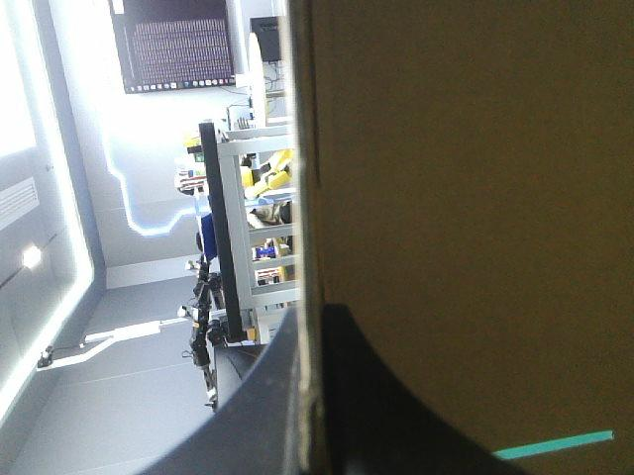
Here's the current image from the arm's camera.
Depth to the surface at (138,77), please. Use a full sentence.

Judging by eye, the surface at (138,77) is 484 cm from the camera.

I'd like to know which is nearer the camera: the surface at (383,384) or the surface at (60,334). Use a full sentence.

Measured from the camera, the closer of the surface at (383,384) and the surface at (60,334) is the surface at (383,384).

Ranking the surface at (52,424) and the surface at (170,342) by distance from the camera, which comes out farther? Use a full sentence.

Comparing how far the surface at (52,424) and the surface at (170,342) are from the camera, the farther is the surface at (170,342).

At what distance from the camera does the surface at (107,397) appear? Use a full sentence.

The camera is separated from the surface at (107,397) by 346 cm.

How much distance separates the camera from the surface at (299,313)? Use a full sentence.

Judging by eye, the surface at (299,313) is 11 cm from the camera.

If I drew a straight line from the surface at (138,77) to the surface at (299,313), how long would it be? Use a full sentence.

The segment joining the surface at (138,77) and the surface at (299,313) has a length of 520 cm.

